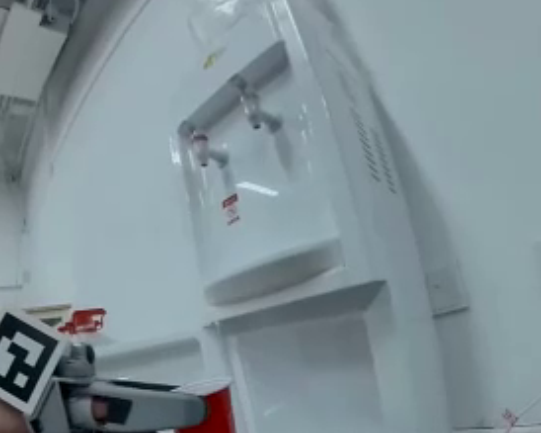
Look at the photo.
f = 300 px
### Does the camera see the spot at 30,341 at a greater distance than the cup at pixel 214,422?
No.

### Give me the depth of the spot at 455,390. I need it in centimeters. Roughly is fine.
42 cm.

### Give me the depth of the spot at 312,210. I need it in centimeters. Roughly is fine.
37 cm.

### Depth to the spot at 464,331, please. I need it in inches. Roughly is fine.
17 in.

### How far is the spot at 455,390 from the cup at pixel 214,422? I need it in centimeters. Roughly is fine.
46 cm.

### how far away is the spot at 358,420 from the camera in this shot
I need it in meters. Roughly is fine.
0.44 m.

